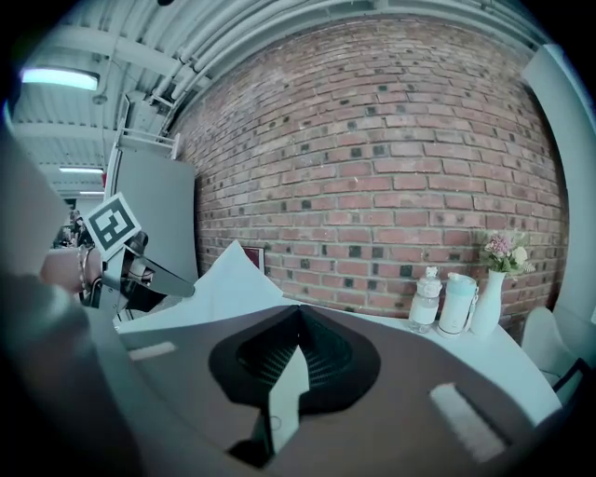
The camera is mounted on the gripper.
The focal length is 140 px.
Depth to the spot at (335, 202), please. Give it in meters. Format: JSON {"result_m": 0.483}
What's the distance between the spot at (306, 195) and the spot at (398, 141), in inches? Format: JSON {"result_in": 15.1}
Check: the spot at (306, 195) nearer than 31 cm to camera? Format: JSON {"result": false}
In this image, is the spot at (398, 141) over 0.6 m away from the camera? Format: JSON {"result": false}
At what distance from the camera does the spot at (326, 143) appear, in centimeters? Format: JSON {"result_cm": 47.4}
